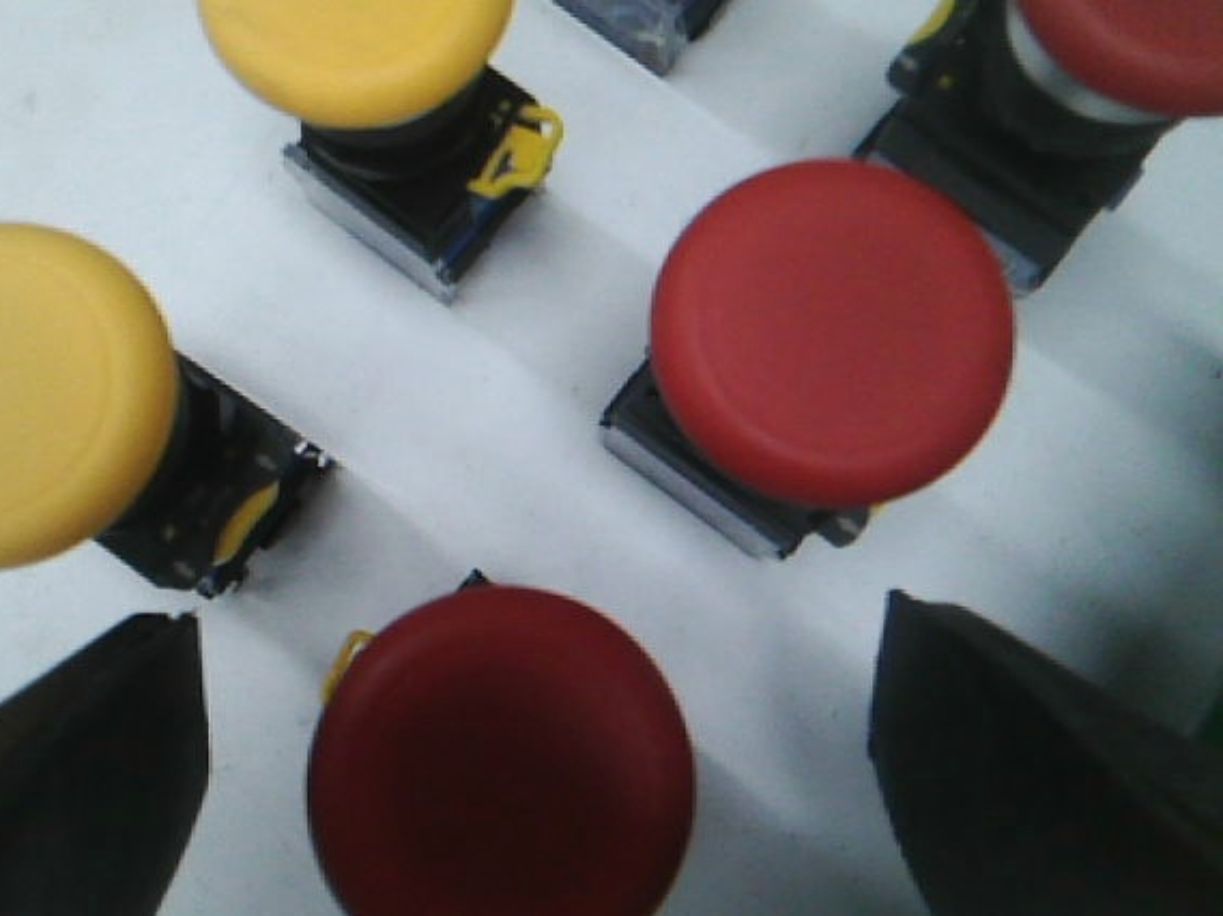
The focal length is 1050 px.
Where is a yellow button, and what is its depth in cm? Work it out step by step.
Location: (11, 362)
Edge pixels: (13, 224), (13, 564)
Apparent size = 564 − 224 = 340 px
Physical size ≈ 3.7 cm
Distance from the camera = focal length × physical size / apparent size = 1050 × 3.7 / 340 = 11.4 cm
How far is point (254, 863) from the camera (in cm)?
17.4
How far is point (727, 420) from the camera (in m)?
0.11
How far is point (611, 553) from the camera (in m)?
0.18
